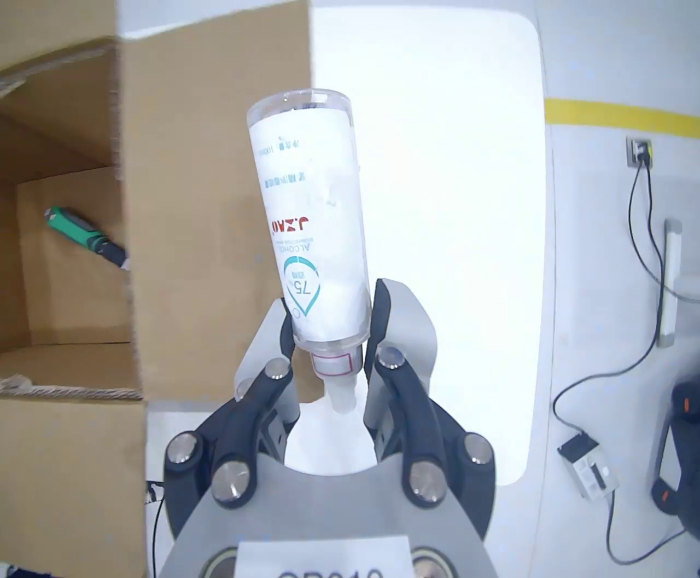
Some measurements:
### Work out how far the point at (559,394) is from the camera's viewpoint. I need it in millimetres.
891

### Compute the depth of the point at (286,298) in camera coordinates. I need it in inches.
4.3

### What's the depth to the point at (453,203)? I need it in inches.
12.2

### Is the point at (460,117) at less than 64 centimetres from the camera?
Yes

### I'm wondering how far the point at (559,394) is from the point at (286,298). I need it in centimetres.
118.9

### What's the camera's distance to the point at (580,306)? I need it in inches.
35.5

